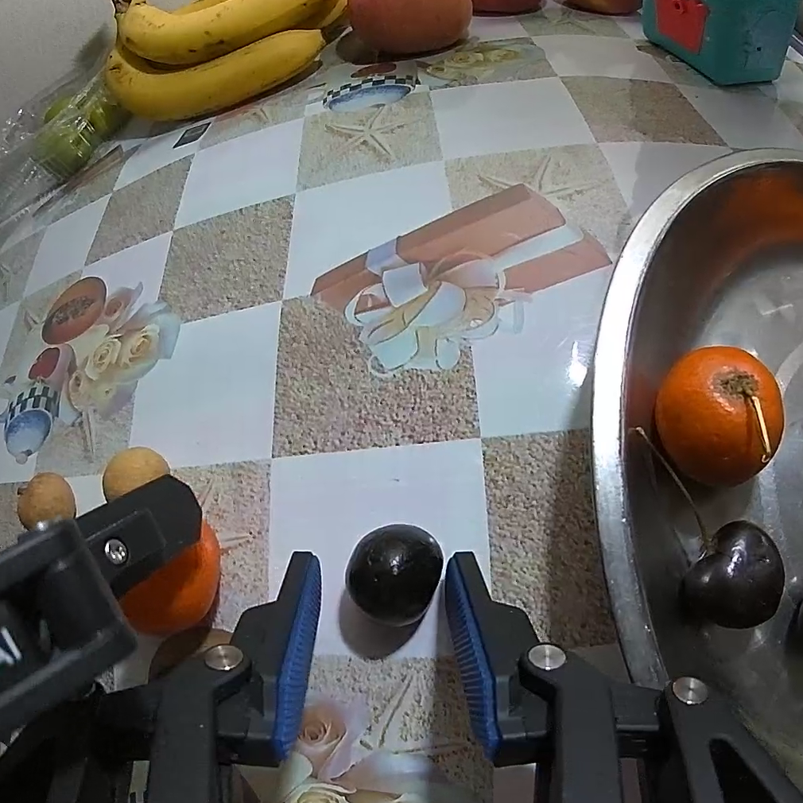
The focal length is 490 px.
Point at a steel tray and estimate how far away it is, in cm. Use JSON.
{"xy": [619, 341], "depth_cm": 10.4}
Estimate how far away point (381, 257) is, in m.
0.17
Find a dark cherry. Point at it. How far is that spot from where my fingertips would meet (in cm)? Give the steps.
Where the fingertips would meet: at (381, 576), depth ≈ 12.9 cm
Dark cherry: at (393, 574), depth ≈ 11.4 cm
Forward = object depth − fingertip depth = 11.4 − 12.9 = -1.5 cm
Right of the fingertips ≈ 0.3 cm
Down from the fingertips ≈ -0.5 cm
Distance = √(forward² + right² + down²) = √((-1.5)² + 0.3² + (-0.5)²) = 1.6 cm
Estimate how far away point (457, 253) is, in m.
0.16
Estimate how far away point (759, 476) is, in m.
0.11
